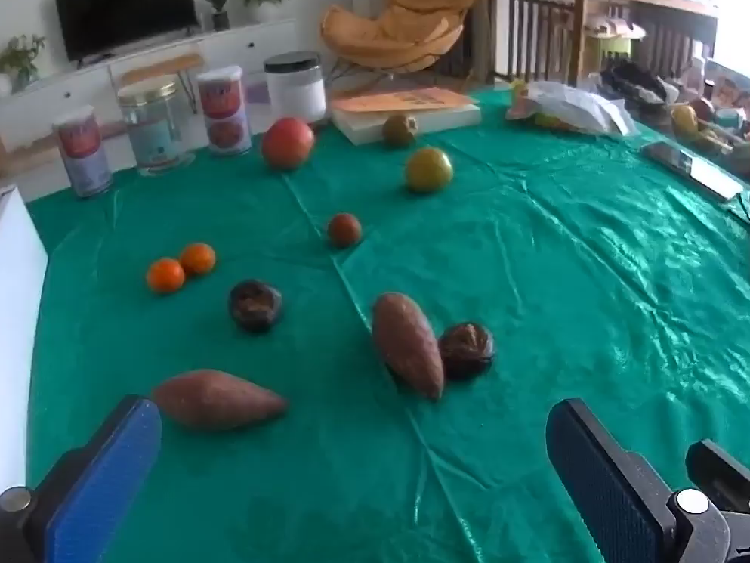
| breadth of the red round fruit @ column 287, row 143 | 7.0 cm |
| sensor-to-red round fruit @ column 287, row 143 distance | 55.7 cm |
| the dark fruit @ column 467, row 344 depth | 30.3 cm |
| 3D dist the red round fruit @ column 287, row 143 to the dark fruit @ column 467, row 344 | 36.1 cm |
